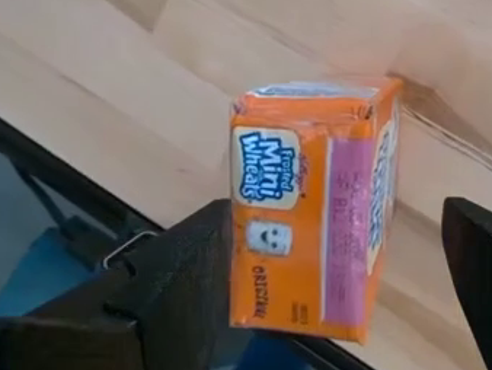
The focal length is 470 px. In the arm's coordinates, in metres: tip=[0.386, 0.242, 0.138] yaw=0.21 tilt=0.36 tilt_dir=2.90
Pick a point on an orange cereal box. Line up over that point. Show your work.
Orange cereal box: at (313, 209)
Spot straight below the gripper: (361, 191)
Offset right in the picture ~ -0.012 m
Offset up in the picture ~ -0.006 m
Picture right, in the arm's axes = (cos(yaw), sin(yaw)) = (cos(0.21), sin(0.21)) = (0.978, 0.208)
Picture up, in the arm's axes = (-sin(yaw), cos(yaw)) = (-0.208, 0.978)
Move = offset right * picture right + offset up * picture up = -0.012 * (0.978, 0.208) + (-0.006) * (-0.208, 0.978) = (-0.010, -0.008) m
New position = tip + move = (0.386, 0.242) + (-0.010, -0.008) = (0.376, 0.234) m
Distance to move = sqrt((-0.010)**2 + (-0.008)**2) = 0.013 m
Lined up already (within 0.02 m)? 0.013 < 0.02, so yes
